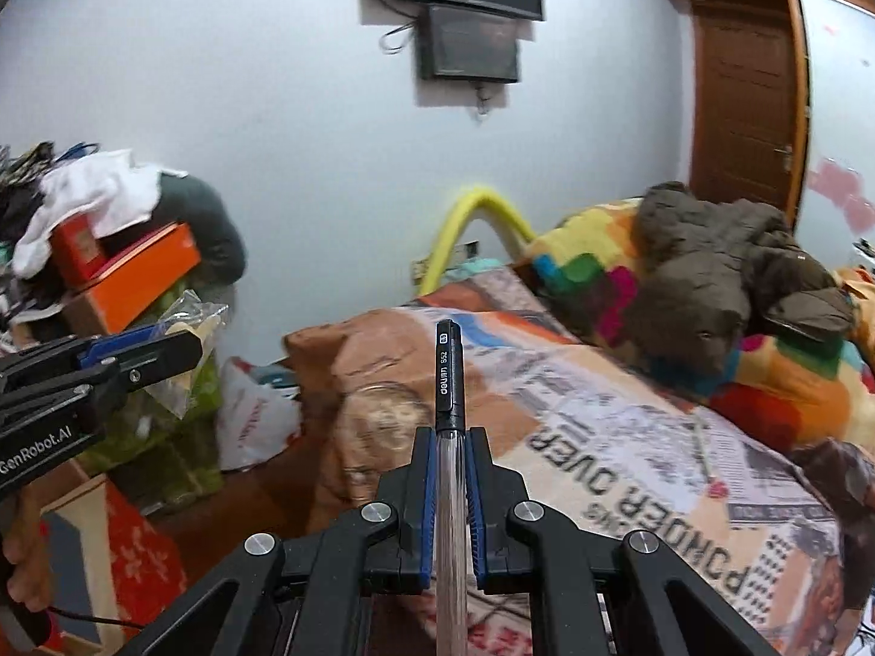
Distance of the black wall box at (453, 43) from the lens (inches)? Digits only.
36.5
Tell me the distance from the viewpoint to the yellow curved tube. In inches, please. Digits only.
52.4
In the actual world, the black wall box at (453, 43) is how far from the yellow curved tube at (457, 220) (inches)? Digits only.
26.5
